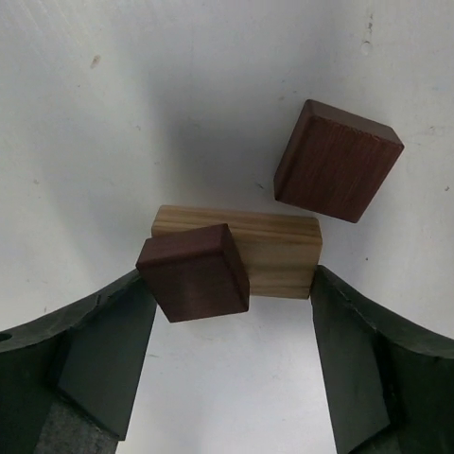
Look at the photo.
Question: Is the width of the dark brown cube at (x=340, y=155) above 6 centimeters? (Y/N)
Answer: N.

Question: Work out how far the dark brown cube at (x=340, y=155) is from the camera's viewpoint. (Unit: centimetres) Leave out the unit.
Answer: 10.6

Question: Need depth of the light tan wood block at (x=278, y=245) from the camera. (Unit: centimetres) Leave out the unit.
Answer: 12.7

